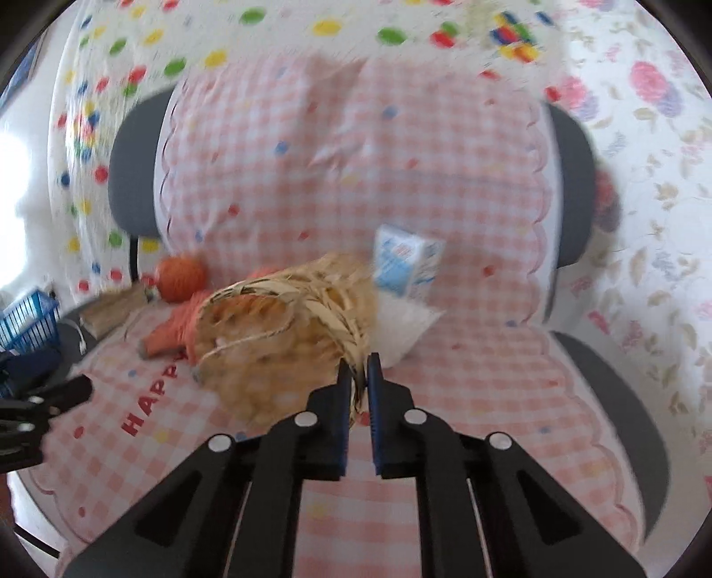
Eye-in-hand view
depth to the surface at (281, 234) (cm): 32
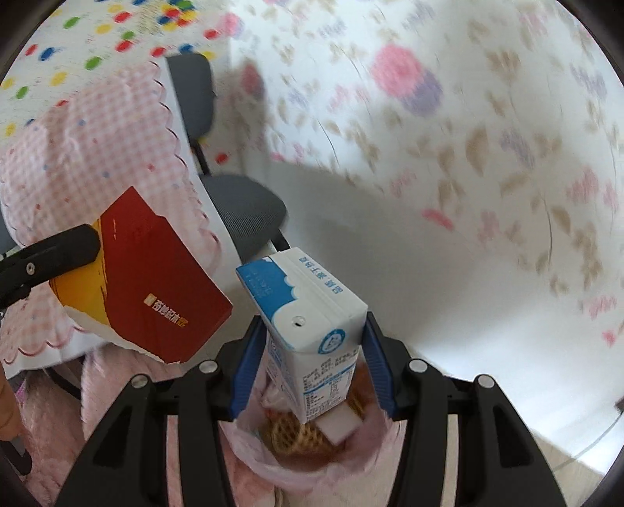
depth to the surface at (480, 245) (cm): 36
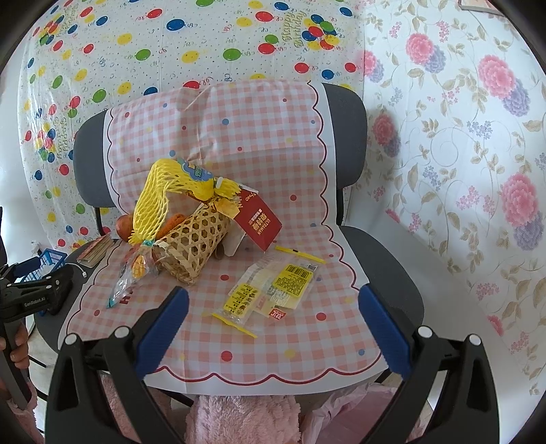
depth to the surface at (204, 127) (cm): 40
